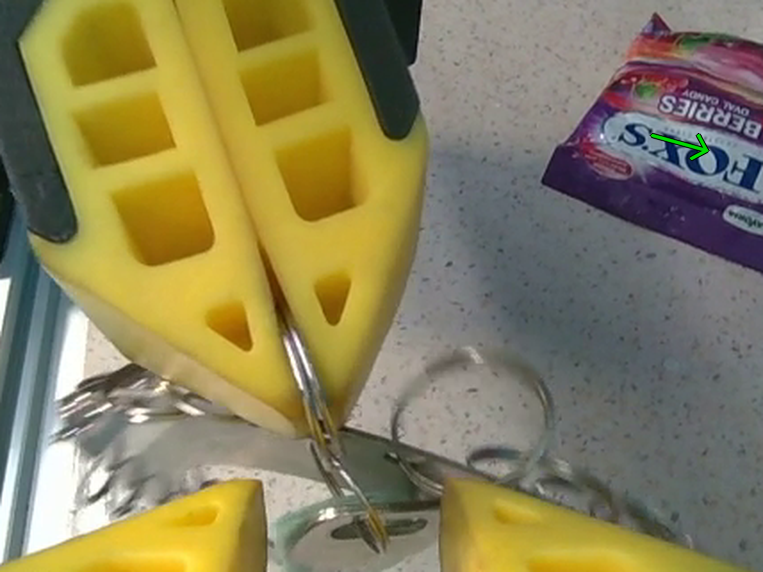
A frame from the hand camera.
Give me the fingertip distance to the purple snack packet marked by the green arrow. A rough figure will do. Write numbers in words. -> Thirty-five centimetres
